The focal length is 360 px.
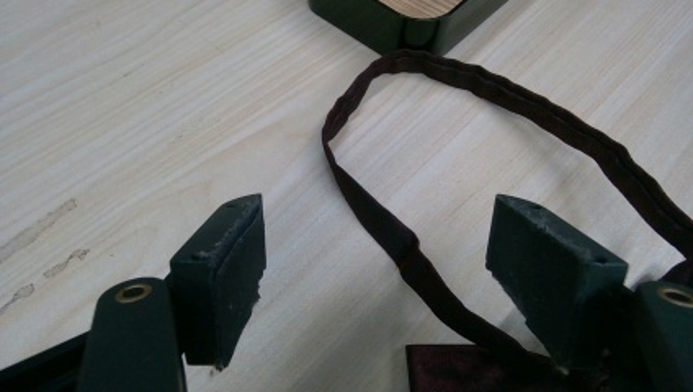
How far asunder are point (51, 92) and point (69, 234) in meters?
0.091

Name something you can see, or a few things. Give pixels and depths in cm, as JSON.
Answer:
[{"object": "strap", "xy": [409, 249], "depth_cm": 14.4}]

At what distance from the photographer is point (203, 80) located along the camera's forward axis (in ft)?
0.628

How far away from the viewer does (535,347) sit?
0.131 metres

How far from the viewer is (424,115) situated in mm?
178

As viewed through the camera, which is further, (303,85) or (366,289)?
(303,85)

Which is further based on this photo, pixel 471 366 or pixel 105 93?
pixel 105 93

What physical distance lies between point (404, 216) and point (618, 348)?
0.305ft

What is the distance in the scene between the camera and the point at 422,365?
0.124m

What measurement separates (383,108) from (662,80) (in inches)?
5.86

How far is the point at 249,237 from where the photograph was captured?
8.5 centimetres

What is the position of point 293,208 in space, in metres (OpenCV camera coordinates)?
(-0.023, 0.005, 0.156)

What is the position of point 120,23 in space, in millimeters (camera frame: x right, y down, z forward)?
(-138, -105, 215)

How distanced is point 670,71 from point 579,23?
0.175 ft

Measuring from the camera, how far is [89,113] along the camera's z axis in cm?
18.3

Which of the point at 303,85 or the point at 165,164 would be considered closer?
the point at 165,164

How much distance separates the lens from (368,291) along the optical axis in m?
0.140

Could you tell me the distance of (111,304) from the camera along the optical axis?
0.063m
